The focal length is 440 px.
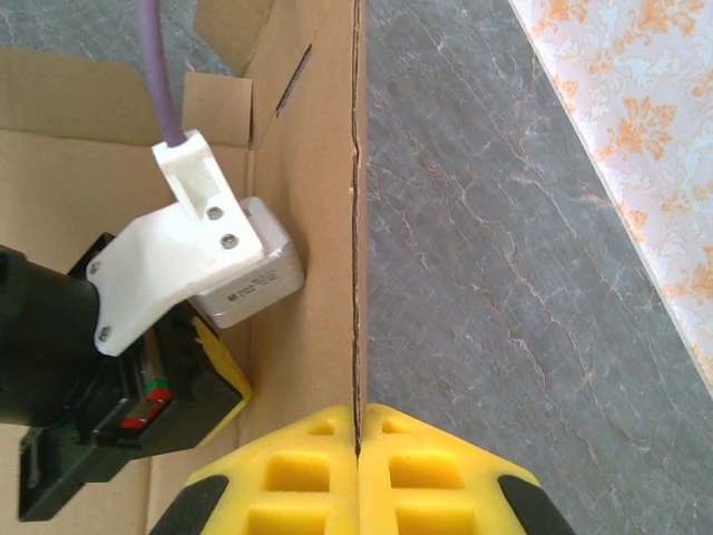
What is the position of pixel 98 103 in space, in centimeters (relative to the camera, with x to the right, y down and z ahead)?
(-15.7, -9.6, 25.8)

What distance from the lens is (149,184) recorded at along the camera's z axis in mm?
271

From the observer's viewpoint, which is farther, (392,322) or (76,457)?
(392,322)

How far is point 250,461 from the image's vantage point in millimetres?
68

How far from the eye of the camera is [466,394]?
0.976 ft

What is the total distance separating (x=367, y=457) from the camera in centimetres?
7.0

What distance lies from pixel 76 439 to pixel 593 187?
40.9cm

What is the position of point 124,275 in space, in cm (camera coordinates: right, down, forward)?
(-9.0, 0.5, 16.5)

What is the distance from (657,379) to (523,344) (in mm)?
127

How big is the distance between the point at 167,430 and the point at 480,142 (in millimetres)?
313

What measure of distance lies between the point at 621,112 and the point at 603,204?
0.085 m

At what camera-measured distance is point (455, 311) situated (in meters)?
0.313

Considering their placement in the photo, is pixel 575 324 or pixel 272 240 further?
pixel 575 324

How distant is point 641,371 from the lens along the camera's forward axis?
34.5 centimetres

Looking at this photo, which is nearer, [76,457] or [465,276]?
[76,457]

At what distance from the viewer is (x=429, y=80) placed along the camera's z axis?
36.8 centimetres

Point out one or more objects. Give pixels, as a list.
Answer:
- paper box [312, 223]

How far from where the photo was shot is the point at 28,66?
241 mm
